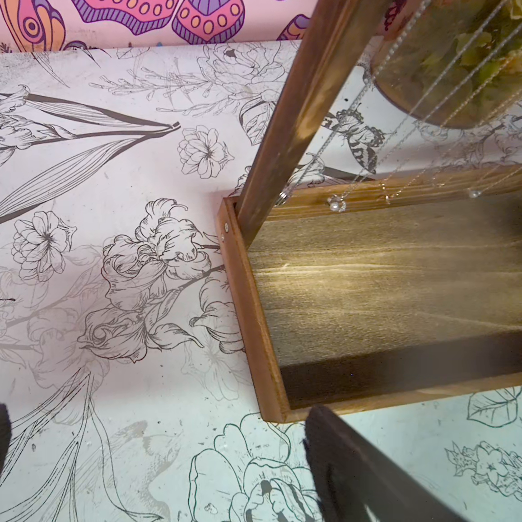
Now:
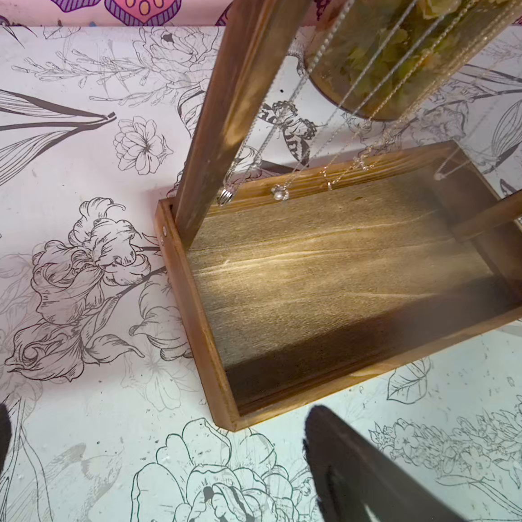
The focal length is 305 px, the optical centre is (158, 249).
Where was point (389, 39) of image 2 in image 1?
[469, 44]
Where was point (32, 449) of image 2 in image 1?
[99, 419]
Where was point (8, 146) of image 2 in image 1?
[84, 152]
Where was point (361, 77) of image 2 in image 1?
[436, 83]
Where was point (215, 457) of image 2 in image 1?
[273, 453]
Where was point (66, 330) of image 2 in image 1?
[131, 316]
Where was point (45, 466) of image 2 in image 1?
[110, 436]
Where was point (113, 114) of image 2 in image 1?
[178, 124]
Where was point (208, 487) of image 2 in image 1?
[266, 481]
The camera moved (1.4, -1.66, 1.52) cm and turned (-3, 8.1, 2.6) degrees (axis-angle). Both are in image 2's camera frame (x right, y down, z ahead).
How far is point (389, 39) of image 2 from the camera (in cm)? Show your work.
In image 1: (469, 44)
Lens distortion: small, but non-square pixels can throw off triangulation
Depth by eye ≈ 28.3 cm
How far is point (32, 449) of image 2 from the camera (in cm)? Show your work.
In image 1: (99, 419)
Lens distortion: small, but non-square pixels can throw off triangulation
Depth by eye ≈ 19.0 cm
